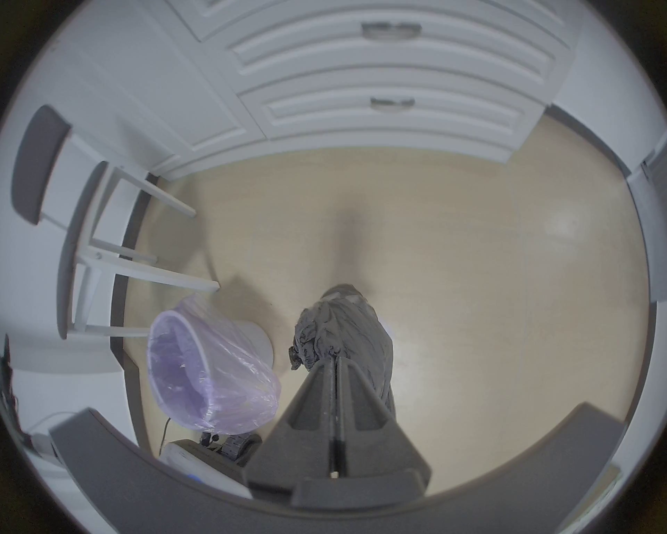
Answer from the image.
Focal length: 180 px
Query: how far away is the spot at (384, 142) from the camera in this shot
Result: Approx. 48.2 cm
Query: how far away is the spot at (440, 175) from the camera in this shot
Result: Approx. 44.4 cm
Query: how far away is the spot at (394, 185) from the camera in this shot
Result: Approx. 46.8 cm
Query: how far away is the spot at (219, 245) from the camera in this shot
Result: Approx. 56.0 cm
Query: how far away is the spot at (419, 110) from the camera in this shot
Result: Approx. 33.9 cm
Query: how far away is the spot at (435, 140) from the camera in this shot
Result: Approx. 42.4 cm
